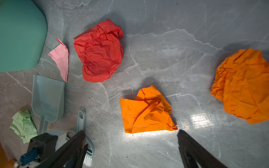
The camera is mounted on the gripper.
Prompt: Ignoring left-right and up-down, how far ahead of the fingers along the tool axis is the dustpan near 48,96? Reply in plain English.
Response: Something like 19.1 cm.

